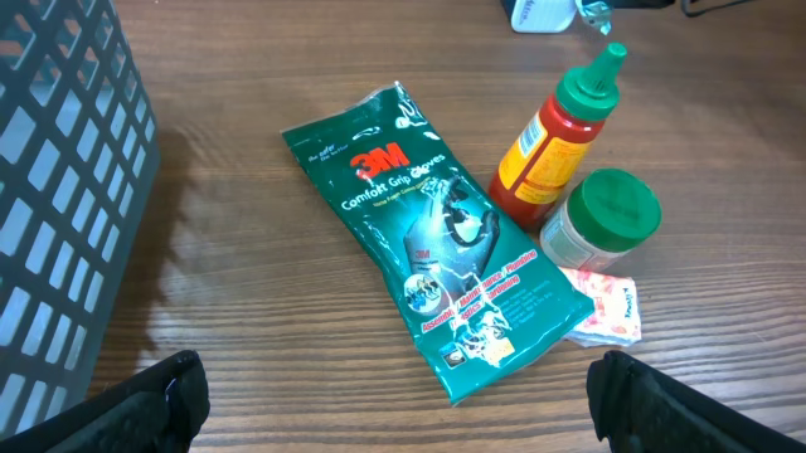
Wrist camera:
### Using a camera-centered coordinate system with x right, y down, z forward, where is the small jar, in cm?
(15.5, -0.9, 30.9)

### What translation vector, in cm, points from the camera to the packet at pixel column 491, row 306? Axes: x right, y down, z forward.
(6.8, 6.2, 31.9)

